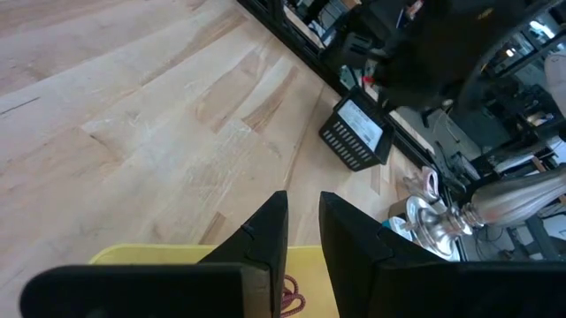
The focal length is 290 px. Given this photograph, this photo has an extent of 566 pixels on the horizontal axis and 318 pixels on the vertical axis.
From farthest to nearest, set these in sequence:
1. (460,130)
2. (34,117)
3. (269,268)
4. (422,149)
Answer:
(460,130)
(422,149)
(34,117)
(269,268)

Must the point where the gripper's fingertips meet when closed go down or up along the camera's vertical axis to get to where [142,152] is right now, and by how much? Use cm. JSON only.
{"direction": "up", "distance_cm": 2.3}

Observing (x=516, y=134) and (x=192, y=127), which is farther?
(x=516, y=134)

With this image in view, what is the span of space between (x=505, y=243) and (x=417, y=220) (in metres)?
3.541

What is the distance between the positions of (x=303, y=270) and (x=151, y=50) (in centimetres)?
28.6

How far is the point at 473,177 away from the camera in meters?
3.472

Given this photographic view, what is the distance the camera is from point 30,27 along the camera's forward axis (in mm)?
248

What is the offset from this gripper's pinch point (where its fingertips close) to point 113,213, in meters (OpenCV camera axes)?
(-0.135, 0.023, 0.102)

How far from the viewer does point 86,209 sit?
0.201 metres

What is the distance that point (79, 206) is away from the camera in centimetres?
19.9

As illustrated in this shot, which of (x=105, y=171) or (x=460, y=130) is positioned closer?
(x=105, y=171)

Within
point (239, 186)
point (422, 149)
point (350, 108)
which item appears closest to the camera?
point (239, 186)

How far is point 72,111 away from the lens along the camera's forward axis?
0.759ft

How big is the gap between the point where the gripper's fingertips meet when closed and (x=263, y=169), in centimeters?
23.1

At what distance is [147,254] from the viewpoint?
5.91 inches

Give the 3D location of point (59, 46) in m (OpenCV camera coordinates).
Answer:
(-0.200, -0.100, 0.256)

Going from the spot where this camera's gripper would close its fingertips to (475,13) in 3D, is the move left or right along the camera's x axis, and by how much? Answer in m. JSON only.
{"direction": "right", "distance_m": 0.150}

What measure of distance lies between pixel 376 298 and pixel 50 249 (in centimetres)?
20.3

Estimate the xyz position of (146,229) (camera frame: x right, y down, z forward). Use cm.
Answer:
(-10.4, 5.5, 21.9)

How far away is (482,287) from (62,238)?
226 mm

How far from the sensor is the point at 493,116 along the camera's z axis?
363.8 centimetres

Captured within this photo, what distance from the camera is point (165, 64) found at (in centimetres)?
33.0

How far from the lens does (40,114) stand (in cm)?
21.5

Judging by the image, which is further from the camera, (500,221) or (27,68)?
(500,221)

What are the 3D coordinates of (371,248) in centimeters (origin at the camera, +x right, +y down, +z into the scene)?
(2.1, 2.1, 6.6)

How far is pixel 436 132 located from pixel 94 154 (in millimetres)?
4031

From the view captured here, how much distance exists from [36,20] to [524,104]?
450.2 cm
